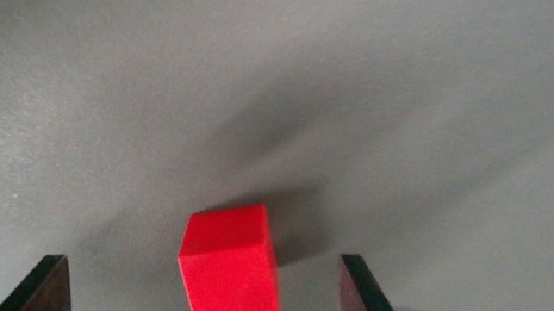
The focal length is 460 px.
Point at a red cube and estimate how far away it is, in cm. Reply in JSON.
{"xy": [228, 265], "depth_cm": 17.2}
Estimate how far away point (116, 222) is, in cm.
21.3
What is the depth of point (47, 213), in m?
0.21
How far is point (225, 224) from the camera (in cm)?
19.2
